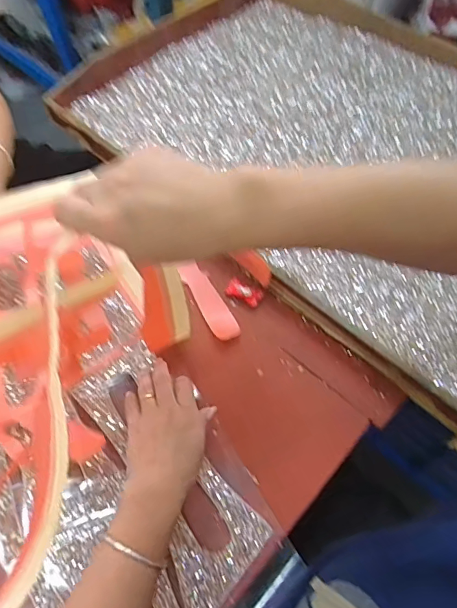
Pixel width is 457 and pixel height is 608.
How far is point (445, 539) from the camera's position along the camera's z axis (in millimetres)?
276

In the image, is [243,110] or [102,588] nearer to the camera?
[102,588]

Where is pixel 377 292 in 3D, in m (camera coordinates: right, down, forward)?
(0.211, -0.016, 0.622)

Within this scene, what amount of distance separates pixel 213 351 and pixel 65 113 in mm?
516

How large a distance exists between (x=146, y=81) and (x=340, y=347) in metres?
0.648

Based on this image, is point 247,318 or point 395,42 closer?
point 247,318

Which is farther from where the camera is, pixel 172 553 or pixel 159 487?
pixel 172 553

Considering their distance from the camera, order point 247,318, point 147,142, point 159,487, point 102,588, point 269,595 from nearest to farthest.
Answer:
1. point 102,588
2. point 159,487
3. point 269,595
4. point 247,318
5. point 147,142

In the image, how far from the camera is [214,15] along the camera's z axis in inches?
38.86

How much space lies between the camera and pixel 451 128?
78.6cm

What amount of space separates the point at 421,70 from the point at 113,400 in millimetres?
836

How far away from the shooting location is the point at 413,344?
1.858 feet

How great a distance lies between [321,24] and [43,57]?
1402mm

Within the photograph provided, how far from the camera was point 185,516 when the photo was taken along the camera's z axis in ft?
1.618

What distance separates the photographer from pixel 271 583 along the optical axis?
0.461 m

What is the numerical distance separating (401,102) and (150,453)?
0.778m

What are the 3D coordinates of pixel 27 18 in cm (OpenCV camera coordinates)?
(-80.9, -115.3, 180.3)

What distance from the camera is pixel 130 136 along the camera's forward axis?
79.0cm

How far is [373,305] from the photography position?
0.611m

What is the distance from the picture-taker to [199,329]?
612 mm

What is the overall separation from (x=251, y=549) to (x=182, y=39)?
0.956 meters

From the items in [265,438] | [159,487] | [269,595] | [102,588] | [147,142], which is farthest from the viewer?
[147,142]

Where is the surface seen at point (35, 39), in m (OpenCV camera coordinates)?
(-0.792, -1.090, 1.838)
